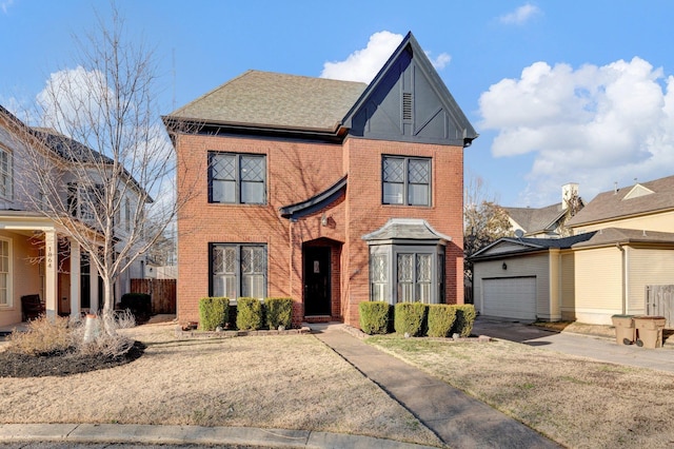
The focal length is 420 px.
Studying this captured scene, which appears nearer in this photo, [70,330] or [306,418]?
[306,418]

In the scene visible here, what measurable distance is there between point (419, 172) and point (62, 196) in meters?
11.4

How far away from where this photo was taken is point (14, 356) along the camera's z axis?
771 centimetres

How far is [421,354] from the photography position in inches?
367

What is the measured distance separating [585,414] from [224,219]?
10.5m

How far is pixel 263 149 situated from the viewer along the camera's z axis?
13609mm

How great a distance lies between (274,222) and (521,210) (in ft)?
119

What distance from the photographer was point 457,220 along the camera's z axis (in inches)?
562

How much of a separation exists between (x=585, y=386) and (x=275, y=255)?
9072mm

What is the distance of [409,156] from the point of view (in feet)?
45.8

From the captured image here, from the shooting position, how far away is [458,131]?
47.1ft

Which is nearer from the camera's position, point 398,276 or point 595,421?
point 595,421

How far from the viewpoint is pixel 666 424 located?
17.4ft

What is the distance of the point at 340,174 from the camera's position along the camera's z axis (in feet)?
46.6

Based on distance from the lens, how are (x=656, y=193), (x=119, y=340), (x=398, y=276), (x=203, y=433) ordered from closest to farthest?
1. (x=203, y=433)
2. (x=119, y=340)
3. (x=398, y=276)
4. (x=656, y=193)

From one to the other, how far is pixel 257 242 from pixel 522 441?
9.95 metres

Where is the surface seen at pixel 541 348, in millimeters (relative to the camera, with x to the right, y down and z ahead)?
(5538, 3345, 11344)

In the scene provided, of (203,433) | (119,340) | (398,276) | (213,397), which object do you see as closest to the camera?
(203,433)

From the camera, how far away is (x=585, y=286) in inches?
678

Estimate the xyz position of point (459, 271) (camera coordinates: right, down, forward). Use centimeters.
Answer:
(410, 156, 1401)

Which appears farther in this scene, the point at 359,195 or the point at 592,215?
the point at 592,215

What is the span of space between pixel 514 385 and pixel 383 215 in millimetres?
7463

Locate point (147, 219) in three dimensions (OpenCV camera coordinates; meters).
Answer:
(-4.61, -0.12, 10.23)
